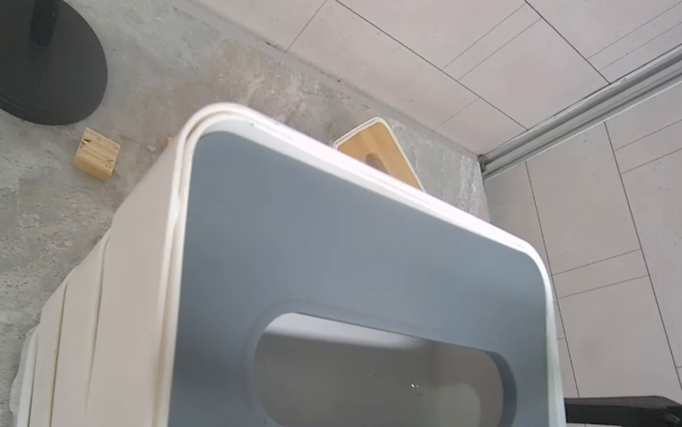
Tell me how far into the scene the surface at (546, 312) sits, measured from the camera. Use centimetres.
About 20.8 centimetres.

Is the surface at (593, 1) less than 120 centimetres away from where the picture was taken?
Yes.

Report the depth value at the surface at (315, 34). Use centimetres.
About 61.1 centimetres.

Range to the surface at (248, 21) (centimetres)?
About 57.2 centimetres.

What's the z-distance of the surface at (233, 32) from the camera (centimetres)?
About 53.5 centimetres.

